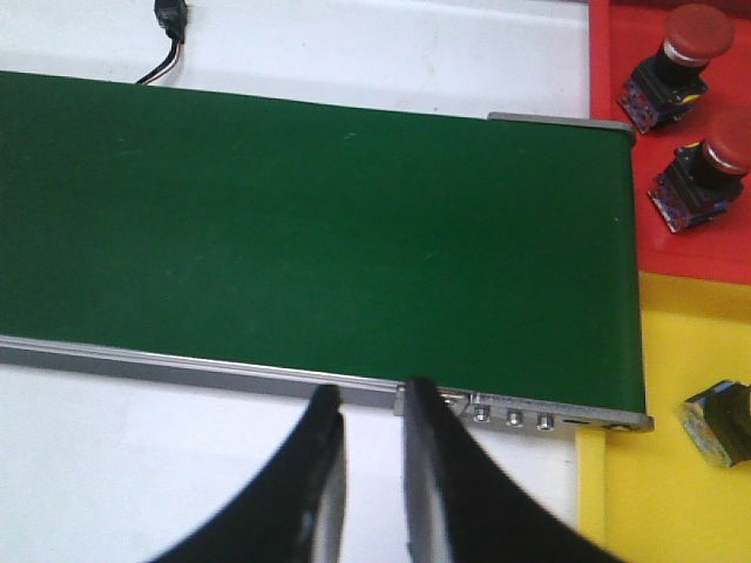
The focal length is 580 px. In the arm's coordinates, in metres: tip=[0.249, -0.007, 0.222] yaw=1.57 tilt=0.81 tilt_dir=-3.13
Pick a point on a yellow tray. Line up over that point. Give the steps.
Yellow tray: at (655, 504)
Spot straight below the gripper: (391, 504)
Offset right in the image ≈ 0.137 m
Offset up in the image ≈ -0.002 m
Image right, in the arm's axes = (cos(yaw), sin(yaw)) = (cos(1.57), sin(1.57)) = (0.001, 1.000)
Image up, in the arm's axes = (-sin(yaw), cos(yaw)) = (-1.000, 0.001)
Move = offset right · image right + offset up · image up = 0.137 · (0.001, 1.000) + (-0.002) · (-1.000, 0.001) = (0.002, 0.137) m
Target = tip + move = (0.249, -0.007) + (0.002, 0.137) = (0.251, 0.130) m
Length of the move = √(0.002² + 0.137²) = 0.137 m
Lined up already (within 0.02 m)? 0.137 ≥ 0.02, so no
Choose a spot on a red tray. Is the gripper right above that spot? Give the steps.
Red tray: at (712, 251)
Spot straight below the gripper: (391, 504)
Offset right in the image ≈ 0.200 m
Offset up in the image ≈ 0.140 m
Image right, in the arm's axes = (cos(yaw), sin(yaw)) = (cos(1.57), sin(1.57)) = (0.001, 1.000)
Image up, in the arm's axes = (-sin(yaw), cos(yaw)) = (-1.000, 0.001)
Move = offset right · image right + offset up · image up = 0.200 · (0.001, 1.000) + 0.140 · (-1.000, 0.001) = (-0.140, 0.200) m
Target = tip + move = (0.249, -0.007) + (-0.140, 0.200) = (0.109, 0.193) m
Length of the move = √((-0.140)² + 0.200²) = 0.244 m
Lined up (within 0.02 m)? 0.244 ≥ 0.02, so no
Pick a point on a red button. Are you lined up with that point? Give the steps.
Red button: at (699, 32)
Spot straight below the gripper: (391, 504)
Offset right in the image ≈ 0.183 m
Offset up in the image ≈ 0.240 m
Image right, in the arm's axes = (cos(yaw), sin(yaw)) = (cos(1.57), sin(1.57)) = (0.001, 1.000)
Image up, in the arm's axes = (-sin(yaw), cos(yaw)) = (-1.000, 0.001)
Move = offset right · image right + offset up · image up = 0.183 · (0.001, 1.000) + 0.240 · (-1.000, 0.001) = (-0.240, 0.183) m
Target = tip + move = (0.249, -0.007) + (-0.240, 0.183) = (0.009, 0.176) m
Length of the move = √((-0.240)² + 0.183²) = 0.302 m
Lined up (within 0.02 m)? 0.302 ≥ 0.02, so no
